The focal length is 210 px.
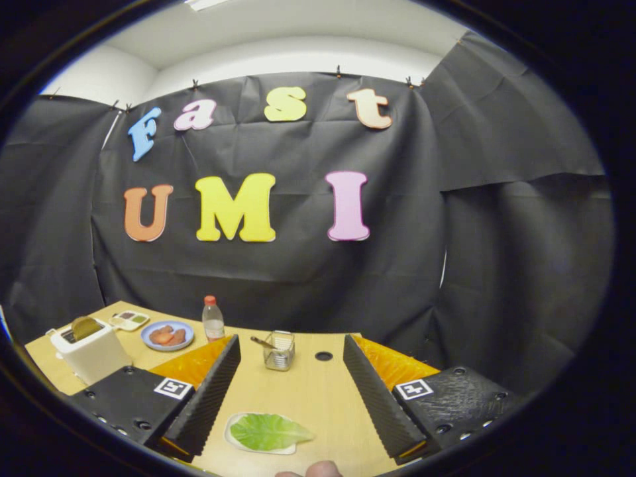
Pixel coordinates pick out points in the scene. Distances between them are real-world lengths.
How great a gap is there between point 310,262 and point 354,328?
0.401 metres

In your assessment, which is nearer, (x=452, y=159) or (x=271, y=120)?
(x=452, y=159)

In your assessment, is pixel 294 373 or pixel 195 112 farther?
pixel 195 112

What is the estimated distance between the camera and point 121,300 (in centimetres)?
74.2

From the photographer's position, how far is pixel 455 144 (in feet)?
2.089

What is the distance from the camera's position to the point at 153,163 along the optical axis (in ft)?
2.535

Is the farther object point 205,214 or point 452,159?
point 205,214

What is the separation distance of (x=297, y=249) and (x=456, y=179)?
72.4cm

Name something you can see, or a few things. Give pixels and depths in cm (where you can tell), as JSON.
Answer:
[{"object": "small tray", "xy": [129, 320], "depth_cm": 54.0}, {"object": "pale wooden table", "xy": [324, 397], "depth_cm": 37.9}, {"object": "blue plate", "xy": [167, 335], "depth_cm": 52.9}, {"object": "white toaster", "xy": [91, 352]}, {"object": "browned slice", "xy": [87, 326]}, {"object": "small wire basket", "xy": [279, 350]}]

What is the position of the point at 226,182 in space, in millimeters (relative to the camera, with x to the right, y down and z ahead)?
(-382, -275, 815)

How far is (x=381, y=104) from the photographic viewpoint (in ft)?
2.544

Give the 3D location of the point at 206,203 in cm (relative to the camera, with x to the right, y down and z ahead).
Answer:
(-47.8, -17.9, 82.1)

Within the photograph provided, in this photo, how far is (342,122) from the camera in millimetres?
794

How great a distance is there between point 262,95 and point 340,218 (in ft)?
2.554

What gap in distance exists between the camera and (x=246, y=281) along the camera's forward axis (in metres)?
0.841

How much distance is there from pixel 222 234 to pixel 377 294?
2.349 feet

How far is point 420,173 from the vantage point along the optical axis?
2.609 ft

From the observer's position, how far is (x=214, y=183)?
2.671 feet
